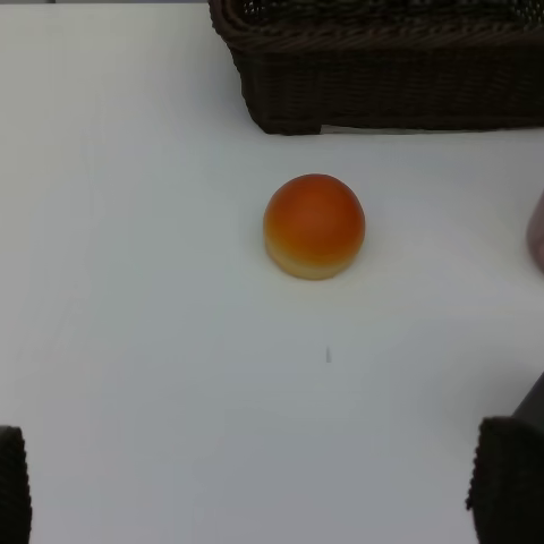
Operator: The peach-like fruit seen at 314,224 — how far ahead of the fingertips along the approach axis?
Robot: Approximately 30.0 centimetres.
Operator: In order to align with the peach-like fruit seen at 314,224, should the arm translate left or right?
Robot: Right.
